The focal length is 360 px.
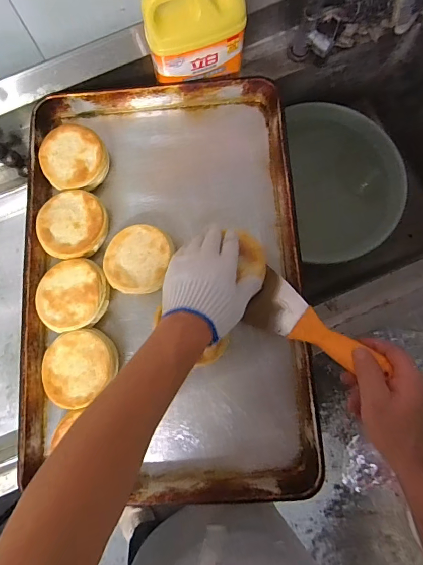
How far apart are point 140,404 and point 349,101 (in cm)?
93.7

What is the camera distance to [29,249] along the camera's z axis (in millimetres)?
531

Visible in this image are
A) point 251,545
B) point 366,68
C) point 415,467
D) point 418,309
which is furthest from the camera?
point 418,309

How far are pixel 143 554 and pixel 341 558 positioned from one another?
0.839 m

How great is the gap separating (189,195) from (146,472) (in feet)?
1.384

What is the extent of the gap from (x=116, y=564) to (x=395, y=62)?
1724mm

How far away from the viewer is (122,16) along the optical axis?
22.54 inches

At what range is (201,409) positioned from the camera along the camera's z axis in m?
0.548

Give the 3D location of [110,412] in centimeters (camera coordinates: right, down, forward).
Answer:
(-9.1, 11.4, 32.5)

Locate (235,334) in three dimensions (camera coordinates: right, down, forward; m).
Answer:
(0.036, 0.078, 0.560)

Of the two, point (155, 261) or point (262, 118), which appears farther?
point (262, 118)

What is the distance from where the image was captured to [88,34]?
1.895 ft

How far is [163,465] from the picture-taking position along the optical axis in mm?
543

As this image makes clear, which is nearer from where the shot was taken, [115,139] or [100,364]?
[100,364]

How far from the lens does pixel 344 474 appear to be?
1.356 metres

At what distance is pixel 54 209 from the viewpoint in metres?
0.535

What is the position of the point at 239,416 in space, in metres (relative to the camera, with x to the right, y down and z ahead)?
(0.040, 0.194, 0.549)

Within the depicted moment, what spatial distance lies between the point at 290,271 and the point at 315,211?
16.58 inches

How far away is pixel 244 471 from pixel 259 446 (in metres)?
0.040

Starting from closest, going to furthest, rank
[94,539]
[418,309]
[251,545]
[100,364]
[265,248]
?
1. [94,539]
2. [100,364]
3. [265,248]
4. [251,545]
5. [418,309]

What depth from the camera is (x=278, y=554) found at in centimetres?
67.8

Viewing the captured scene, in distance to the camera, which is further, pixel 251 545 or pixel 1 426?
pixel 251 545

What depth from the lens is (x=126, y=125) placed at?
602mm
